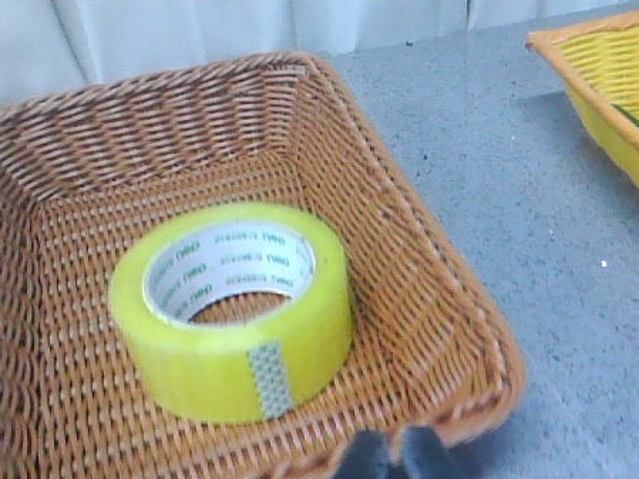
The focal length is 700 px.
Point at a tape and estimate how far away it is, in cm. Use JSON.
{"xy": [245, 371], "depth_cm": 30.2}
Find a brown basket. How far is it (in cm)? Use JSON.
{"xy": [66, 476], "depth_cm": 31.1}
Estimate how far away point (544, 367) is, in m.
0.367
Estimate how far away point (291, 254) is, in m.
0.357
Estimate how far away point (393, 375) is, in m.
0.347
